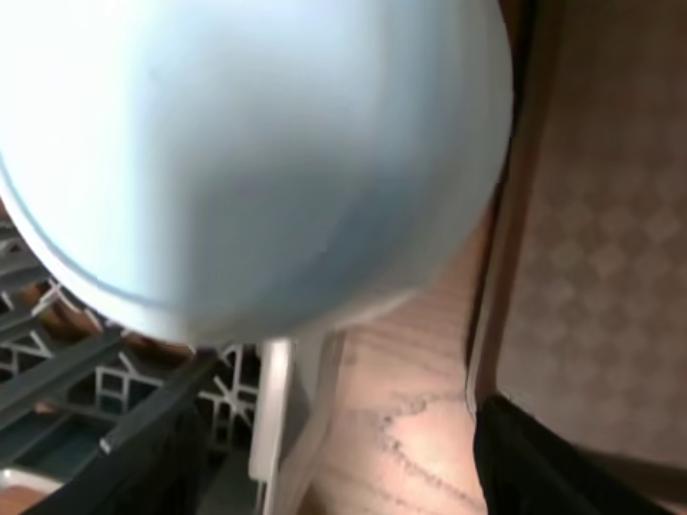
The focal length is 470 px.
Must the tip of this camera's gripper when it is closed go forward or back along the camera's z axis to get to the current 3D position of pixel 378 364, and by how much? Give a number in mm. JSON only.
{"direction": "forward", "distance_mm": 140}

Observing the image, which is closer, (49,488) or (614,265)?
(49,488)

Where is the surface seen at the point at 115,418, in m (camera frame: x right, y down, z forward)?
(-0.114, 0.081, 0.228)

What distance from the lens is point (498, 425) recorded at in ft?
0.271

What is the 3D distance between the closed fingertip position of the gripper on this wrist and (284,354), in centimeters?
3.7

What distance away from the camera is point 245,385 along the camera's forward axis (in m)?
0.226

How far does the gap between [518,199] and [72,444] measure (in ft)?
0.761

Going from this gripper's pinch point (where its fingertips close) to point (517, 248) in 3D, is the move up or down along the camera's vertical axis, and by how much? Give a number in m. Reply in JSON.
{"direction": "up", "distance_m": 0.038}

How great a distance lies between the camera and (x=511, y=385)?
0.739ft

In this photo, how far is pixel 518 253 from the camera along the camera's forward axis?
0.698 ft

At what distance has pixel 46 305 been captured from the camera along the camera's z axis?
232mm

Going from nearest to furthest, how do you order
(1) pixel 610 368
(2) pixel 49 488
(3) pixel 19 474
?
(2) pixel 49 488 < (3) pixel 19 474 < (1) pixel 610 368

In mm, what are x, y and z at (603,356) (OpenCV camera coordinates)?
(119, 46, 216)

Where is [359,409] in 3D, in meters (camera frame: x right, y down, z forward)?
(0.008, 0.079, 0.241)

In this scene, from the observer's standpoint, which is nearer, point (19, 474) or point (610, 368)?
point (19, 474)

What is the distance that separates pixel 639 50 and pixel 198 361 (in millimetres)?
232

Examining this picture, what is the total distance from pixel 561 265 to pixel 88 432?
0.235 metres

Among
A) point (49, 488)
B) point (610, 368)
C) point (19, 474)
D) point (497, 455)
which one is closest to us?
point (49, 488)

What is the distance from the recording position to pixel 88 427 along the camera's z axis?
0.221 m

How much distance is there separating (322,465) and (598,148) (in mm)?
206

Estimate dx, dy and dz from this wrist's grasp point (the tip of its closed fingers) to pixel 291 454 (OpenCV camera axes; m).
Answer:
(-0.014, 0.033, 0.063)

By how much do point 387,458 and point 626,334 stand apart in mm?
131

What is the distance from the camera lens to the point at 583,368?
8.59 inches

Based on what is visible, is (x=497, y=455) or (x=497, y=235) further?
(x=497, y=235)

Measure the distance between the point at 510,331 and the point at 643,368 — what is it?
6.1cm

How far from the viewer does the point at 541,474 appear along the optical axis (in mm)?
67

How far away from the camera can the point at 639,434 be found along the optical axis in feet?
0.721
